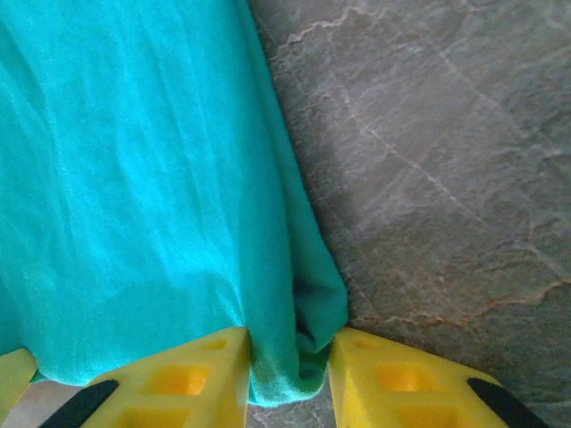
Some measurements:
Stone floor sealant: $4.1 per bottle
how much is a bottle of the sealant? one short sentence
The sealant costs $4.1 per bottle.
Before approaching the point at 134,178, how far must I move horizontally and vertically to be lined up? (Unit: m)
0.054 left and 0.030 up
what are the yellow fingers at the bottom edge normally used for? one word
gripping
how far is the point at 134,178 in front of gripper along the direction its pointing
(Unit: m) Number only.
0.044
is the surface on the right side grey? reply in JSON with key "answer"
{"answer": "yes"}
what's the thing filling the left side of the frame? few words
a piece of teal fabric
